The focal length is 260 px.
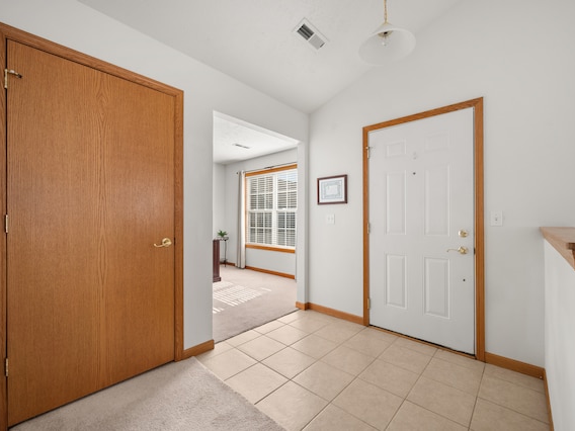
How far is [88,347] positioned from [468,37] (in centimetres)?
393

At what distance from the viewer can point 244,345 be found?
2.58m

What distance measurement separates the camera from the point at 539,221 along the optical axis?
78.9 inches

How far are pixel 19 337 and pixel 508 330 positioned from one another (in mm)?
3433

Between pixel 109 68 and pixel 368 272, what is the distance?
297 cm

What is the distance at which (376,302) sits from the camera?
2.91 meters

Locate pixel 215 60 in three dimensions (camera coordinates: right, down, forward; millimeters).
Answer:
(-662, -1434, 2462)

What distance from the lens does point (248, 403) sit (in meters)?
1.76

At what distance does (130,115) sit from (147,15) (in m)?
0.73

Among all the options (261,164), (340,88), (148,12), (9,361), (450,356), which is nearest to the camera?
(9,361)

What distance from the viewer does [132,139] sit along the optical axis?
206 cm

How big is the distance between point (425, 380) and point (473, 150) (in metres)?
1.95

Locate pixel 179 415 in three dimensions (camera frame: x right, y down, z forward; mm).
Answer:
(-666, 1243, 1662)

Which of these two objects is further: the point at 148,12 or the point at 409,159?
the point at 409,159

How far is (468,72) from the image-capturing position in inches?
91.3

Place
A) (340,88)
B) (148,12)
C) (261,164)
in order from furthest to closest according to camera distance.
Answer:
(261,164) > (340,88) > (148,12)

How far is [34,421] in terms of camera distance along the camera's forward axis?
1.64m

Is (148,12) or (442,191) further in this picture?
(442,191)

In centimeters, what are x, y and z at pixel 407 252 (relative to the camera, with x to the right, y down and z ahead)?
(124, 38, 268)

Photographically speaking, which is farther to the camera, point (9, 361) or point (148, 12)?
point (148, 12)

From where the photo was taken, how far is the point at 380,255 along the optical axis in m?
2.88

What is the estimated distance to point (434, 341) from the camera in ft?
8.15

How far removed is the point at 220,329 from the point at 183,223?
1.36 metres
